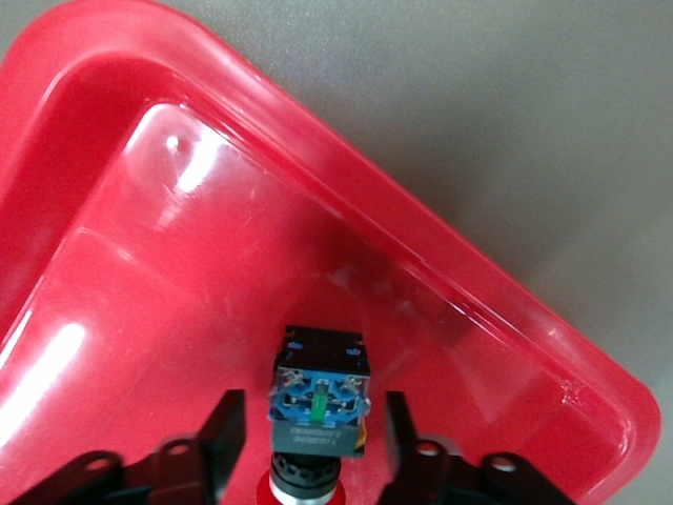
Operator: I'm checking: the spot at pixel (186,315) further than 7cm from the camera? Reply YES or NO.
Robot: YES.
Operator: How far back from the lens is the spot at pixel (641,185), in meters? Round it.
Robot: About 0.16m.
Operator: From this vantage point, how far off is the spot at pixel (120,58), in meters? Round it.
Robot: About 0.11m.
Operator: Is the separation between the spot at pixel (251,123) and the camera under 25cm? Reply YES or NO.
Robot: YES.
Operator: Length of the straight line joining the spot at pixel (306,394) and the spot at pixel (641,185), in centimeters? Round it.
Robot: About 15cm.
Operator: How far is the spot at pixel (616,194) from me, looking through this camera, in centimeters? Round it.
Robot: About 16cm.
